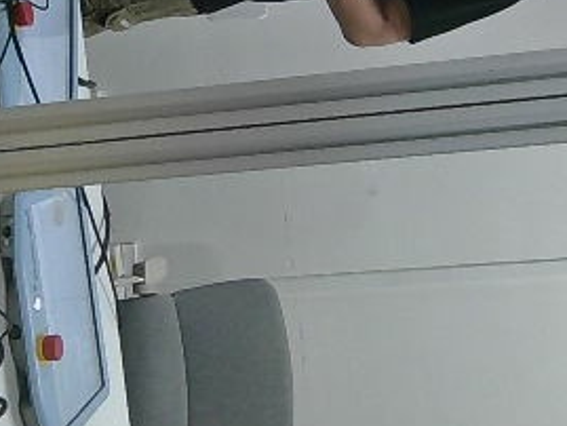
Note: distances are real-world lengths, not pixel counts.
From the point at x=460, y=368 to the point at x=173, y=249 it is 0.83 m.
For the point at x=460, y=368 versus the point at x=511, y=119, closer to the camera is the point at x=511, y=119.
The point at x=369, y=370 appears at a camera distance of 2.72 m.
